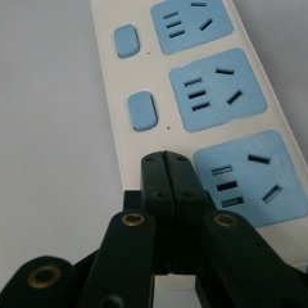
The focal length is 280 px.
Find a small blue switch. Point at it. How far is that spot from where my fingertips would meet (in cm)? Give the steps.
Where the fingertips would meet: at (156, 170), depth ≈ 11.2 cm
Small blue switch: at (141, 110), depth ≈ 12.5 cm
Forward = object depth - fingertip depth = 12.5 - 11.2 = 1.3 cm
Right of the fingertips ≈ -0.5 cm
Down from the fingertips ≈ -2.6 cm
Straight-line distance = √(forward² + right² + down²) = √(1.3² + (-0.5)² + (-2.6)²) = 2.9 cm
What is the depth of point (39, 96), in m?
0.18
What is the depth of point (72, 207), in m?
0.15
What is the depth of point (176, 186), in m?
0.08
